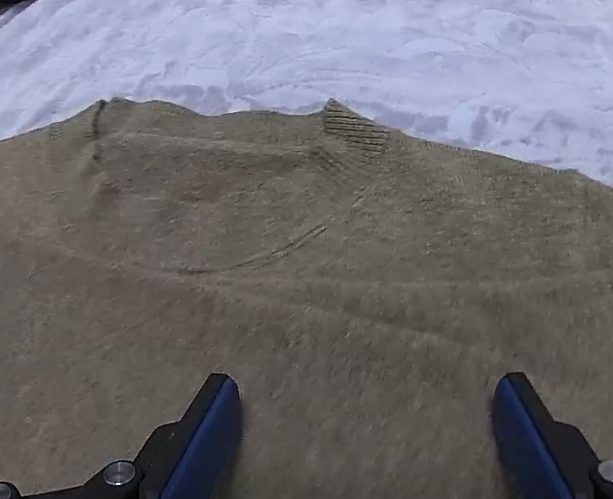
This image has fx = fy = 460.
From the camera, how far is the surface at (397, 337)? 12.8 cm
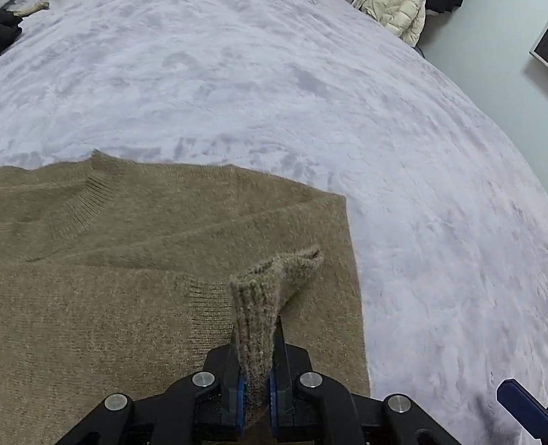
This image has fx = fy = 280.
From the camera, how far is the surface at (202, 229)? 16.2 cm
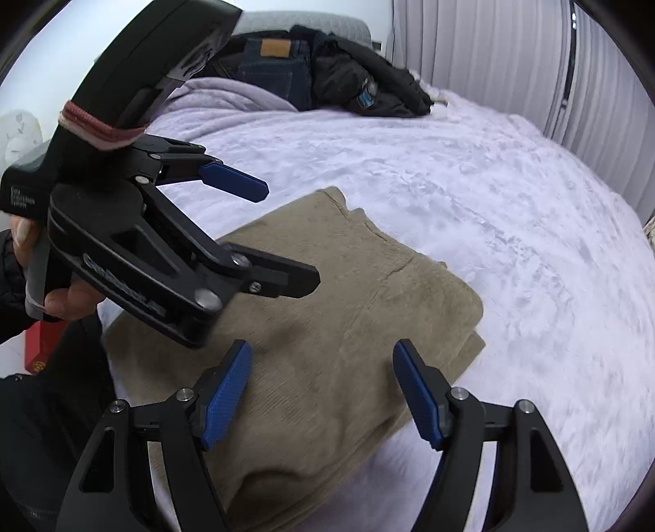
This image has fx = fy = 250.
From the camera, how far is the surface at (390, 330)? 15.5 cm
